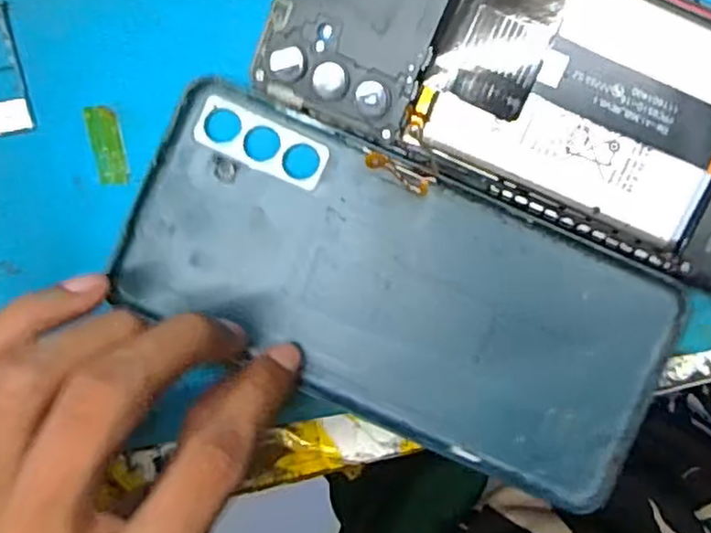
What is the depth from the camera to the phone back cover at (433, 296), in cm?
20.8
